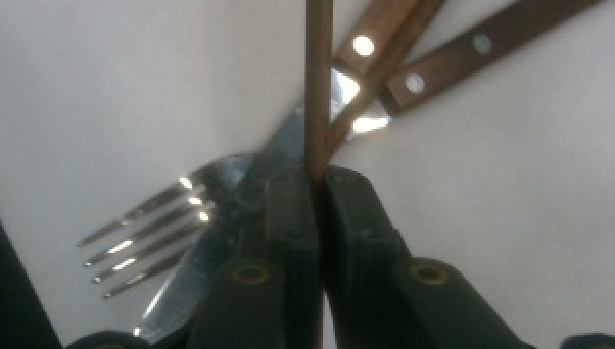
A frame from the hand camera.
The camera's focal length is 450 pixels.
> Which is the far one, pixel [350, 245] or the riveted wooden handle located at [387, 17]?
Comparing the riveted wooden handle located at [387, 17] and pixel [350, 245], the more distant object is the riveted wooden handle located at [387, 17].
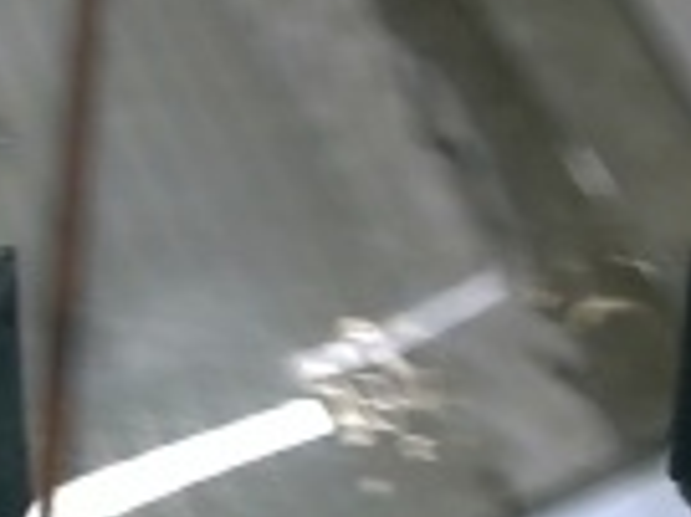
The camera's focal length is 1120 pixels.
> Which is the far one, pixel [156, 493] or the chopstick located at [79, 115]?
Comparing the chopstick located at [79, 115] and pixel [156, 493], the more distant object is the chopstick located at [79, 115].
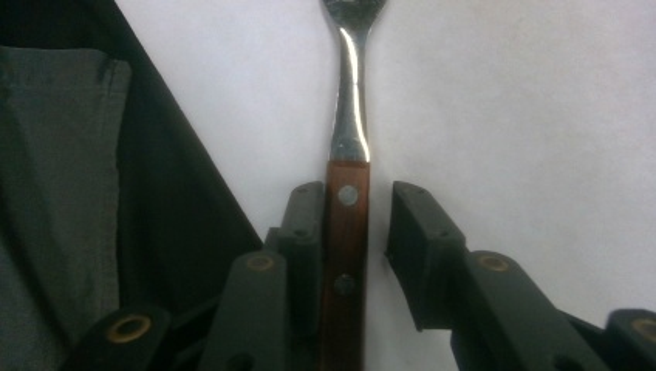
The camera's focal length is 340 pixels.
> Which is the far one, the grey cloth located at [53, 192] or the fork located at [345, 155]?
Comparing the fork located at [345, 155] and the grey cloth located at [53, 192], the more distant object is the grey cloth.
